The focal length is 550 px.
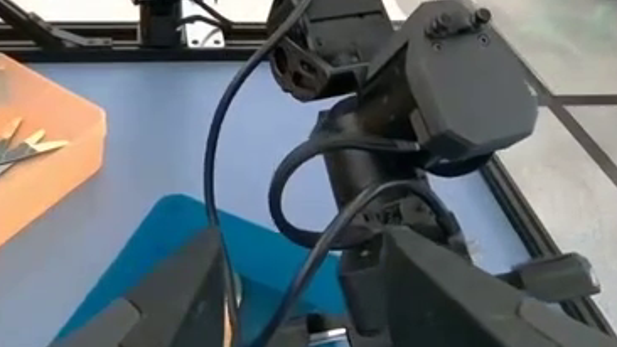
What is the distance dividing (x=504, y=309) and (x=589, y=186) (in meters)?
2.20

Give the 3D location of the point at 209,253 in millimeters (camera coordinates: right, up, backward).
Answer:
(-16, -13, -89)

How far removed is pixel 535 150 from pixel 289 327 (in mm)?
2023

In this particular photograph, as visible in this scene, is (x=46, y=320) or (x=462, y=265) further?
(x=46, y=320)

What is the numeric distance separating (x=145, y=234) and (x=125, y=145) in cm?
18.7

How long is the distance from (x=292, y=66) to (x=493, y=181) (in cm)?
39.1

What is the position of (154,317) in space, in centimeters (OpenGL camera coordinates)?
(-1.9, -1.8, -6.6)

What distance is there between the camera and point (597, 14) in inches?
124.14

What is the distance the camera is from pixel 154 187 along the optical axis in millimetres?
576

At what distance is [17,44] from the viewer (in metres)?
0.68

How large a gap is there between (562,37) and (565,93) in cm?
54.2

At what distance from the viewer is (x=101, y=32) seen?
29.14 inches

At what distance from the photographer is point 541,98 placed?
7.969 feet

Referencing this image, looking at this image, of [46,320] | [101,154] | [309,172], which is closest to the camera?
[46,320]

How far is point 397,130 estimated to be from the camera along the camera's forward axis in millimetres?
293

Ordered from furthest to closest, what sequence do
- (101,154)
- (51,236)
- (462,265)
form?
1. (101,154)
2. (51,236)
3. (462,265)

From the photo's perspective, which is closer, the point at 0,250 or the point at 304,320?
the point at 304,320

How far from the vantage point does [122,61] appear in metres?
0.73

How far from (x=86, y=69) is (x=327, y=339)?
54.0 centimetres

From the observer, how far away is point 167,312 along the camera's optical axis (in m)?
0.07

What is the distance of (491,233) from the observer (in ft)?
2.01

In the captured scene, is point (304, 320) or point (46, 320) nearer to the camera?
point (304, 320)

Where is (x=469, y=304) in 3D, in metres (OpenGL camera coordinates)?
(0.021, -0.017, -0.076)
